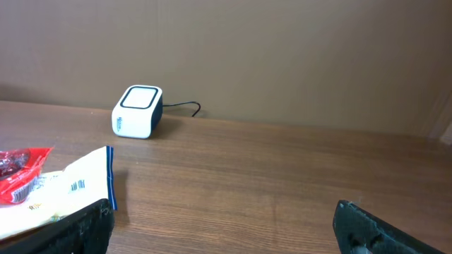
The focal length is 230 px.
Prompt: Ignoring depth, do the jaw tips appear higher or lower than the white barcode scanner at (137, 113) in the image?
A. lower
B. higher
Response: A

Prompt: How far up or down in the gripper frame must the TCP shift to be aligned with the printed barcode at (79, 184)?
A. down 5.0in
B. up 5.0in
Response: A

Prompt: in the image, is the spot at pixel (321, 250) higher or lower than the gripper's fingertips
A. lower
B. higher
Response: A

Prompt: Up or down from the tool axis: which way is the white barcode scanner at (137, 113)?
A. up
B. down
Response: B

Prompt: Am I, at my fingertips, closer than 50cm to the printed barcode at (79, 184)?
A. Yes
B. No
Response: A

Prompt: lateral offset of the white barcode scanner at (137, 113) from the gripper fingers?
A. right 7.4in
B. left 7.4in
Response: B

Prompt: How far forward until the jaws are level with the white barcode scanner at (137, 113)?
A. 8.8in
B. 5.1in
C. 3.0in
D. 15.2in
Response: D

